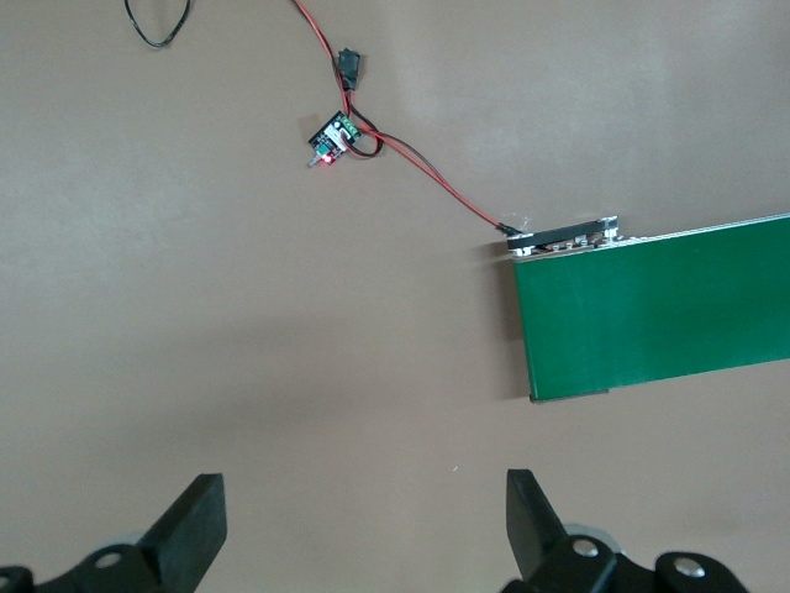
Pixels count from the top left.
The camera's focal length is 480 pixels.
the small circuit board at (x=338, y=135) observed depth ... 51.8 centimetres
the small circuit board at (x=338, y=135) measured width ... 3.4 centimetres
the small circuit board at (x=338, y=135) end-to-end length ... 6.5 centimetres
